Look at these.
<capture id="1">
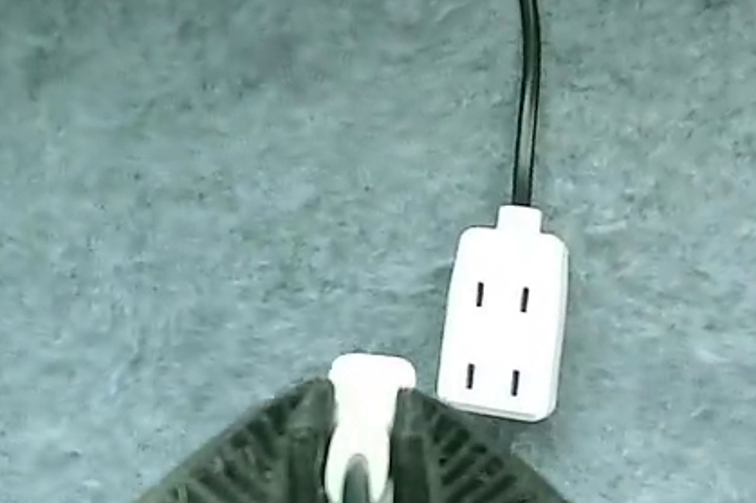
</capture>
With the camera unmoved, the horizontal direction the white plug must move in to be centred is left.
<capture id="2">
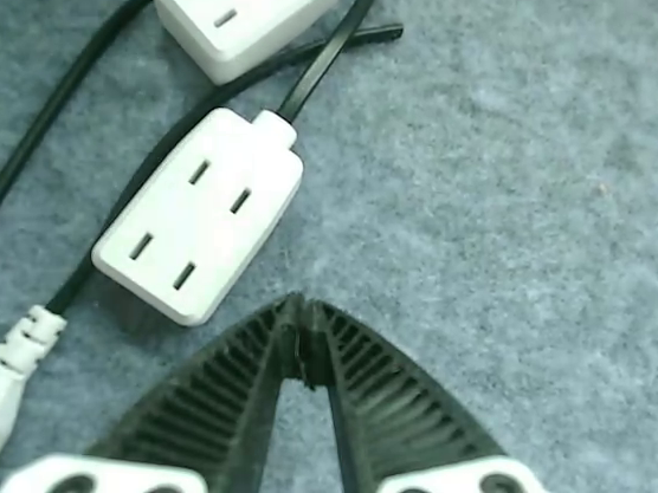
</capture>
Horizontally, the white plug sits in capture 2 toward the left.
